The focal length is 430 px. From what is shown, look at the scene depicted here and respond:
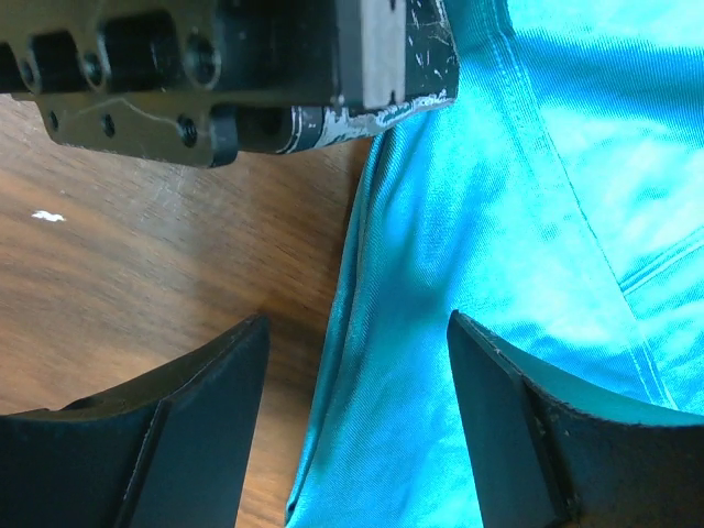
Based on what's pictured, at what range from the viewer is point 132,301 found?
0.476 ft

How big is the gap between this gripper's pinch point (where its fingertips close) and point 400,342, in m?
0.021

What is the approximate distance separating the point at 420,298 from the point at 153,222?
9.3 centimetres

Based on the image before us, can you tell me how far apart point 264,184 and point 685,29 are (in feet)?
0.469

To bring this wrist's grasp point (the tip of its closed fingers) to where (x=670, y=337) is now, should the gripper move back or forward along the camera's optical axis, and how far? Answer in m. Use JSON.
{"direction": "forward", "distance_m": 0.025}

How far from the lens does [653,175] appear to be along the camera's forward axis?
15.1 centimetres

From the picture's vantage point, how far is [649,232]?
15.8 centimetres

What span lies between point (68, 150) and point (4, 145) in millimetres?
17

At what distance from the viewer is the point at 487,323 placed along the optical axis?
0.533 ft

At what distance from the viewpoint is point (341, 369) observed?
0.528 feet

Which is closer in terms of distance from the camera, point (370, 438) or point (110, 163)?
point (110, 163)

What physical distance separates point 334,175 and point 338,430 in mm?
98

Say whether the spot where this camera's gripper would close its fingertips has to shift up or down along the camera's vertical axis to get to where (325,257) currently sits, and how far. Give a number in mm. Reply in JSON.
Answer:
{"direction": "up", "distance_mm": 22}

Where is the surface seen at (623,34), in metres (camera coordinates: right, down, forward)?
(0.083, -0.075, 0.135)

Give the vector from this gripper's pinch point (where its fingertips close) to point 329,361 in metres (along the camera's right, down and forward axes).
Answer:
(-0.010, 0.015, 0.010)

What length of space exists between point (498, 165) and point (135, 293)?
0.423 ft

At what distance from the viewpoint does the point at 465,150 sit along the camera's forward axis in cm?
14.1

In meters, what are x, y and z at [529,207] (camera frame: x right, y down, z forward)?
(0.059, -0.022, 0.150)

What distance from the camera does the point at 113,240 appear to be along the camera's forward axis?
13.8cm

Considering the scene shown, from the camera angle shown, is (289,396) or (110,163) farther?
(289,396)

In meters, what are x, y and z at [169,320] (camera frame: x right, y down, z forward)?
(-0.066, 0.017, 0.149)

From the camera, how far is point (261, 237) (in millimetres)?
143

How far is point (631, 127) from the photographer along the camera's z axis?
0.474 feet

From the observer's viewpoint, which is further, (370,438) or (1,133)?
(370,438)

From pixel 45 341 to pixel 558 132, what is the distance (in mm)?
187
